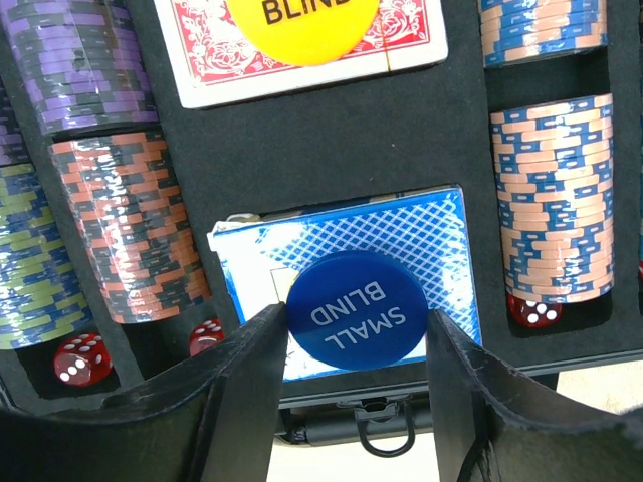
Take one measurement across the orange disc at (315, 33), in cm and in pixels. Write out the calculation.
Actual span ~ 3.9 cm
Edge pixels: (242, 33), (366, 33)
Span in pixels = 366 - 242 = 124 px
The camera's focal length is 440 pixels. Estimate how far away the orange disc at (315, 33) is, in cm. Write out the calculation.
Depth = focal length * actual span / span in pixels = 440 * 3.9 / 124 = 13.8 cm
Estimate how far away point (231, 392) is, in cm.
8.5
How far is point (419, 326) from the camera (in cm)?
15.0
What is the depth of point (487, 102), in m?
0.165
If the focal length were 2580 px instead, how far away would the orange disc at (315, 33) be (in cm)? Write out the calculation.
Depth = focal length * actual span / span in pixels = 2580 * 3.9 / 124 = 81.1 cm
